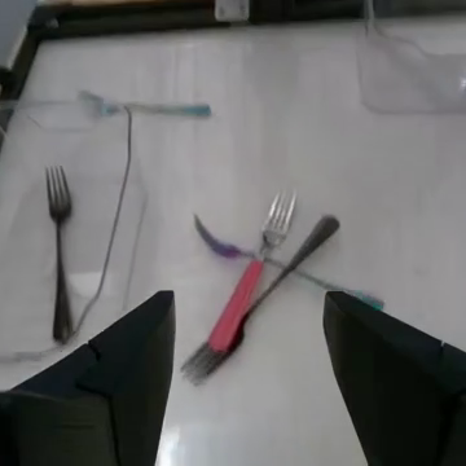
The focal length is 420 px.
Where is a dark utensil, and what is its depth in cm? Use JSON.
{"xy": [202, 363], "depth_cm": 39.6}
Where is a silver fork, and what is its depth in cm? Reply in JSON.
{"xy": [220, 344], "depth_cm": 37.1}
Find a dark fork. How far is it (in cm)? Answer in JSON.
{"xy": [58, 196], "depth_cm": 51.4}
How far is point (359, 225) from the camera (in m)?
0.464
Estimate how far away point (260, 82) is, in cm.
60.7
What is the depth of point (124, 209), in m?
0.503
